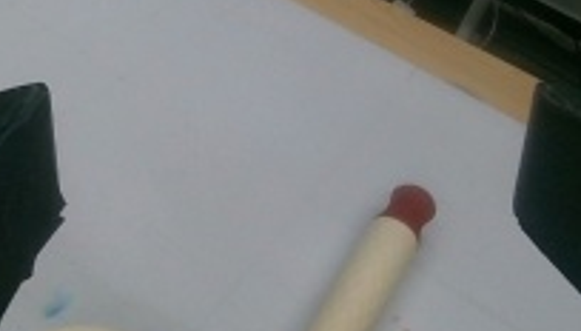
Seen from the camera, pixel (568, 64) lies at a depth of 1.882 metres.
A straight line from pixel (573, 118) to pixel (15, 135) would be 0.078 metres long.
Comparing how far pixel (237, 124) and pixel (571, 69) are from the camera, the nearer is pixel (237, 124).
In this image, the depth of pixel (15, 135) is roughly 0.082 metres.
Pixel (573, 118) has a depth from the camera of 0.091 metres.
